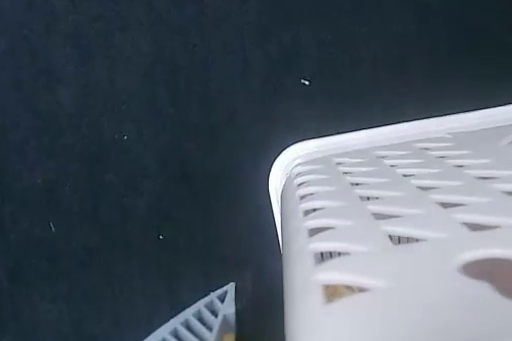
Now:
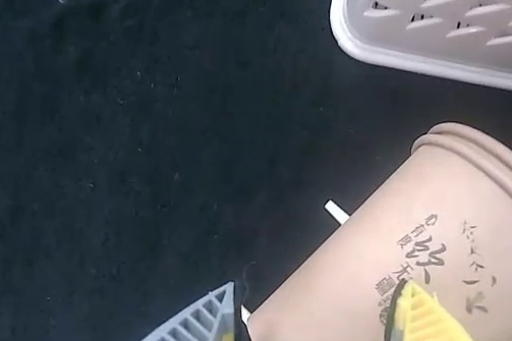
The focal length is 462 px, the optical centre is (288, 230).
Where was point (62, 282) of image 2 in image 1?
out of view
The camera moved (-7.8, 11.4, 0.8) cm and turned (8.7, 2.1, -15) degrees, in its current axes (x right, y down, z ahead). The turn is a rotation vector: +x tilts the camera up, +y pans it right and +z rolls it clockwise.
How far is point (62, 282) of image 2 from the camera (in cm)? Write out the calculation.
Match in image 1: out of view, so can't triangulate
Depth by eye ~ 18.2 cm
